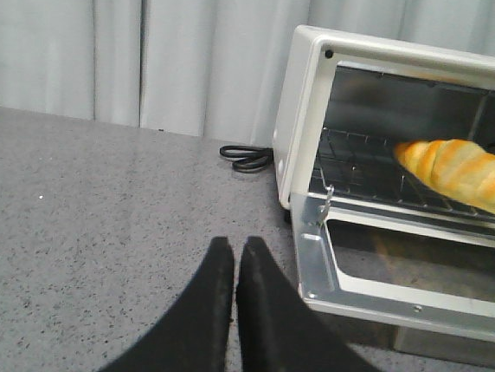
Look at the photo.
the bread near [455, 167] axial distance ahead of gripper = 263 mm
the bread near [455, 167] lateral side relative to the gripper = Right
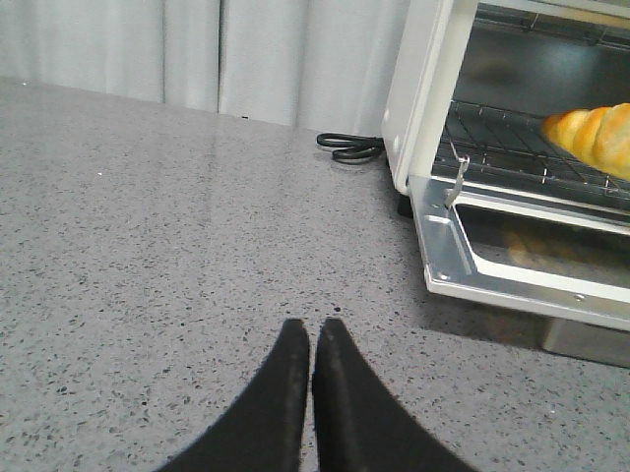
the bread near [596, 135] axial distance ahead of gripper = 265 mm
the bread near [596, 135] lateral side relative to the gripper = Right
